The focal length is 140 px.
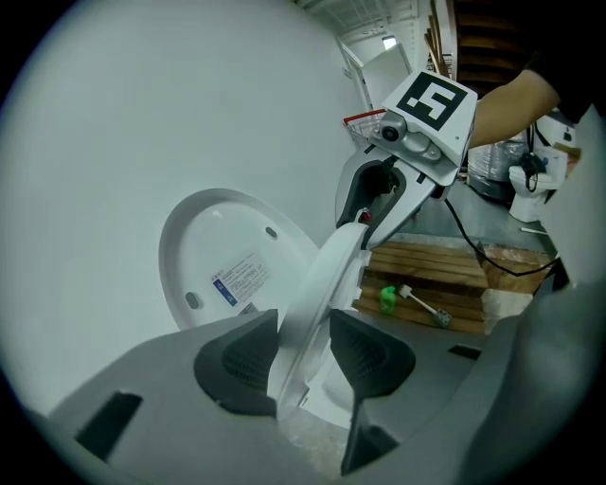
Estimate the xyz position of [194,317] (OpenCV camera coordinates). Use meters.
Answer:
(-0.241, 0.172, 0.251)

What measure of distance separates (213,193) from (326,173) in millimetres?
596

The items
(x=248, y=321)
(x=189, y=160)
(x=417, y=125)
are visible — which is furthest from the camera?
(x=189, y=160)

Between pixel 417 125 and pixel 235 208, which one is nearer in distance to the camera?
pixel 417 125

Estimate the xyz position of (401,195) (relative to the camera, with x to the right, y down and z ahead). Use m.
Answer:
(0.097, -0.044, 0.123)

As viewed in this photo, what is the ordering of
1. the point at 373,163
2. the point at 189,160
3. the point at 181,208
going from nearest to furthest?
1. the point at 373,163
2. the point at 181,208
3. the point at 189,160

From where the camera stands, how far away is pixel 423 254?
88.5 cm

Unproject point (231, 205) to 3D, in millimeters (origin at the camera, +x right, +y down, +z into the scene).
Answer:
(-186, -91, 345)

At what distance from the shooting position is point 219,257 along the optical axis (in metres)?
0.316

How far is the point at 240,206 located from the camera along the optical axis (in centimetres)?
36.1

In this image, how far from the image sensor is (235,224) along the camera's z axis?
0.350 metres

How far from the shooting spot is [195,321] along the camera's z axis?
250mm

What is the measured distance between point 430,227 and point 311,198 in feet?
3.393

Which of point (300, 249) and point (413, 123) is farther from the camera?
point (300, 249)

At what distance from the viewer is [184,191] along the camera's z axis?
276 millimetres

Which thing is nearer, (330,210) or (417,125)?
(417,125)

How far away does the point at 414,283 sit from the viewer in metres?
0.803

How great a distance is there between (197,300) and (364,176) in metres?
0.391

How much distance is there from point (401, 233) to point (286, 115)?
112.1 cm

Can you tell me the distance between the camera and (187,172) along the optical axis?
27.7 cm

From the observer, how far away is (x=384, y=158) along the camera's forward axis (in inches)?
5.36

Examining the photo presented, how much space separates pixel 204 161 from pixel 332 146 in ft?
2.389

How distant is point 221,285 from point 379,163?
1.263ft
